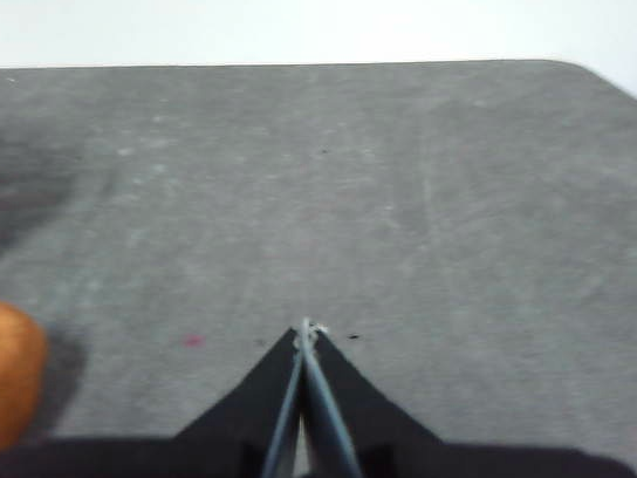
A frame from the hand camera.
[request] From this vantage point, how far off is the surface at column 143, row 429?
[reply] Close to 0.249 m.
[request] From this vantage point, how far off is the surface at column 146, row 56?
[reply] Close to 0.703 m.
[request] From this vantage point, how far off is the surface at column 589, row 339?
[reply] Close to 0.299 m.
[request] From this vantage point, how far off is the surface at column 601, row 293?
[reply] Close to 0.332 m.
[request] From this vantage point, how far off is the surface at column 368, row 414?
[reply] Close to 0.088 m.
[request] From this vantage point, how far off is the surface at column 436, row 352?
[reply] Close to 0.290 m.
